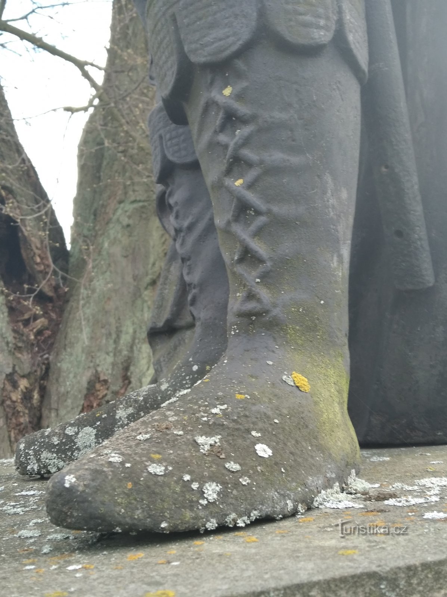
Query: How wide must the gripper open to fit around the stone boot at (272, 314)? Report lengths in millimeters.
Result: 115 mm
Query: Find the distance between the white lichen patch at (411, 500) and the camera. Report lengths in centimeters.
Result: 84.5 cm
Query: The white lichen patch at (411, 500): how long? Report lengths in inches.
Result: 1.8 in
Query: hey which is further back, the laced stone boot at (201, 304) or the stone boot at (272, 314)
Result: the laced stone boot
